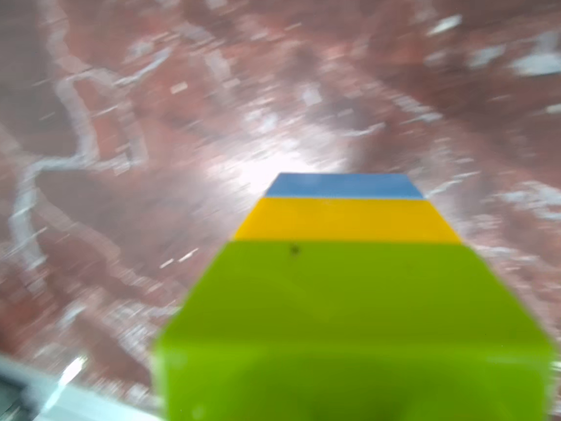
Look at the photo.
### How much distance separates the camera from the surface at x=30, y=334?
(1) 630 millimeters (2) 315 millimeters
2

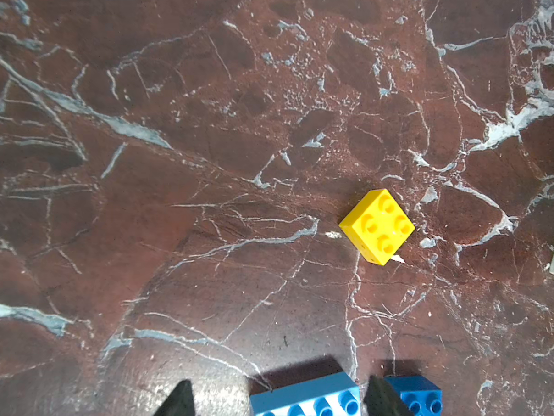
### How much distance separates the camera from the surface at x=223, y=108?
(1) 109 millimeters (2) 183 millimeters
2

